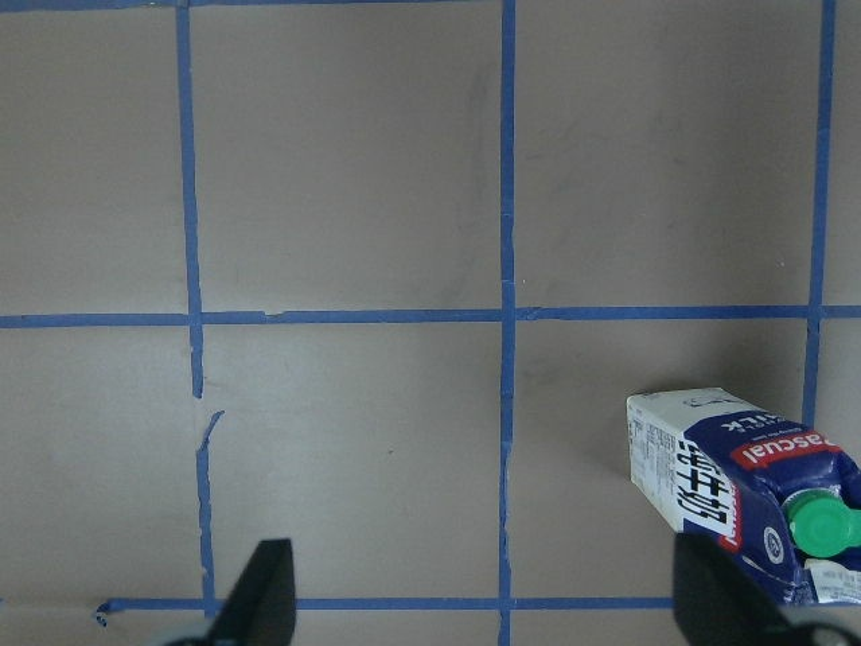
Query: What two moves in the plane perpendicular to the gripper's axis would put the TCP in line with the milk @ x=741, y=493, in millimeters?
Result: right by 155 millimeters / down by 54 millimeters
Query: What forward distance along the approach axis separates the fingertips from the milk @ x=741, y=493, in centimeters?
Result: about 17.4 centimeters
